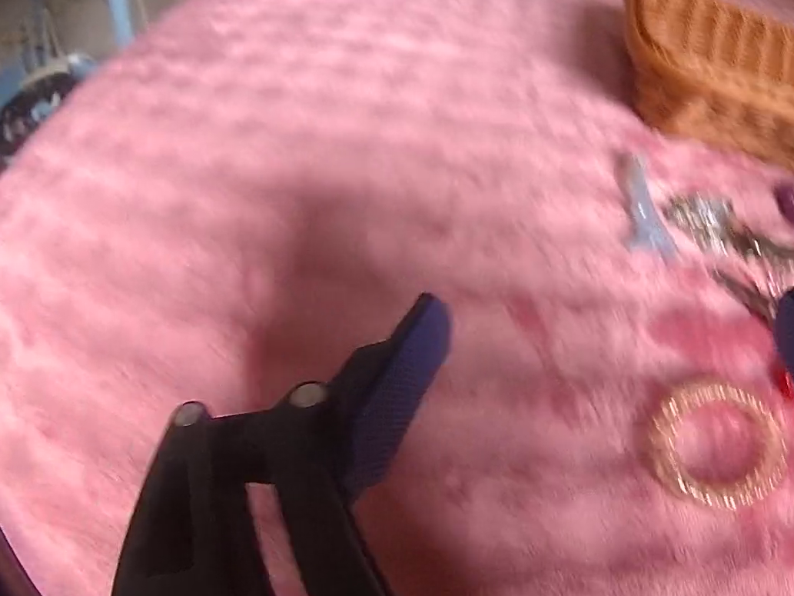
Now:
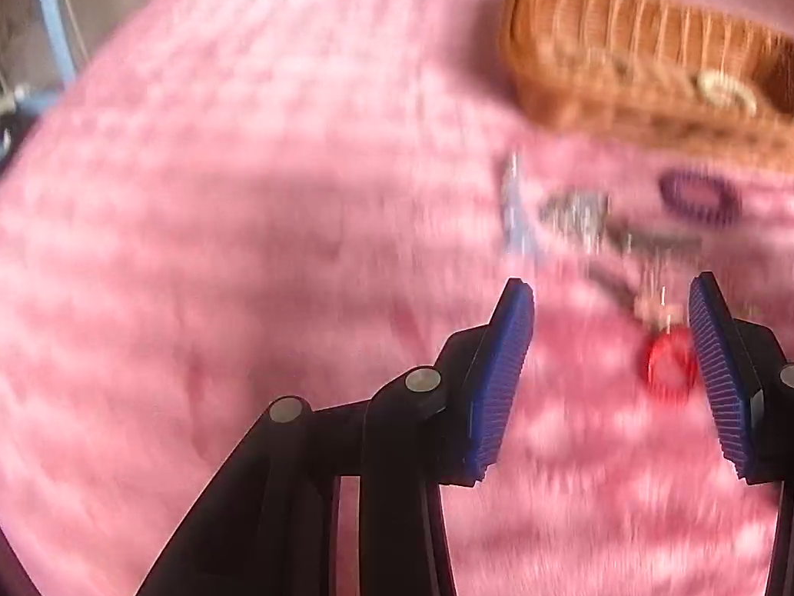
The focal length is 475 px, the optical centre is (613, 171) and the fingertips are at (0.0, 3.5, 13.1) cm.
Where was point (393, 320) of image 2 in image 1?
[510, 304]
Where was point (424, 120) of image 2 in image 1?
[538, 108]
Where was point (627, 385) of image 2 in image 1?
[764, 394]
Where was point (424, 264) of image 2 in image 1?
[546, 250]
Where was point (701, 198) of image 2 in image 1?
out of view
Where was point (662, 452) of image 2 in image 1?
out of view
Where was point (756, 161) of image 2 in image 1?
out of view
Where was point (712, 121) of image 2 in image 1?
out of view
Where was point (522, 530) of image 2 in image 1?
[655, 550]
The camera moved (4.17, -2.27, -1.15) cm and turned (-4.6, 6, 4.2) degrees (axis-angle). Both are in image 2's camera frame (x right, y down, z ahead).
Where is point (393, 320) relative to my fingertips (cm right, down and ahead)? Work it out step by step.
Match in image 1: (510, 304)
Lens distortion: too large to triangulate
Depth by eye ≈ 17.9 cm
Right of the camera ≈ -9.4 cm
Down from the camera ≈ 6.3 cm
From the fingertips = (right, down, depth) - fingertips = (-9.4, 6.3, 17.9) - (0.0, 3.5, 13.1) = (-9.4, 2.8, 4.8) cm
Between the fingers? no
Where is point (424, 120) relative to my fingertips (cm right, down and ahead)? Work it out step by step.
Match in image 1: (538, 108)
Lens distortion: too large to triangulate
Depth by eye ≈ 28.1 cm
Right of the camera ≈ -11.9 cm
Down from the camera ≈ -3.2 cm
From the fingertips = (right, down, depth) - fingertips = (-11.9, -3.2, 28.1) - (0.0, 3.5, 13.1) = (-11.9, -6.7, 15.0) cm
Between the fingers? no
